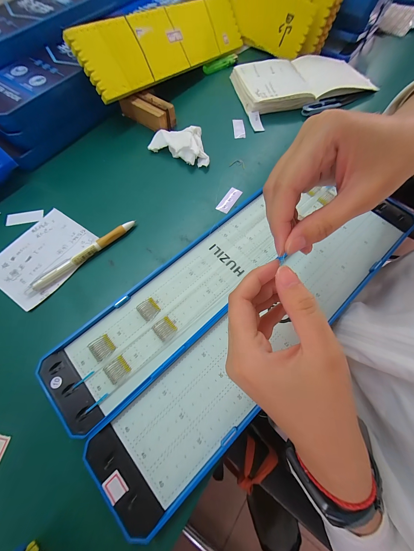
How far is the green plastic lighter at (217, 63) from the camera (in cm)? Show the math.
Edge pixels: (202, 71), (237, 57)
Real span across the view ≈ 7.6 cm
Apparent span = √((237 - 202)² + (71 - 57)²) = 38 px
Focal length ≈ 210 px
Distance = focal length × real span / apparent span = 210 × 7.6 / 38 = 42.0 cm
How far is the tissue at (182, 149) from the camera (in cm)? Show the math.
Edge pixels: (150, 141), (210, 162)
Real span across the view ≈ 9.8 cm
Apparent span = √((210 - 150)² + (162 - 141)²) = 64 px
Distance = focal length × real span / apparent span = 210 × 9.8 / 64 = 32.2 cm
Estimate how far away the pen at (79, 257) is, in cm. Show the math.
Edge pixels: (33, 290), (135, 221)
Real span across the view ≈ 15.1 cm
Apparent span = √((135 - 33)² + (290 - 221)²) = 123 px
Distance = focal length × real span / apparent span = 210 × 15.1 / 123 = 25.8 cm
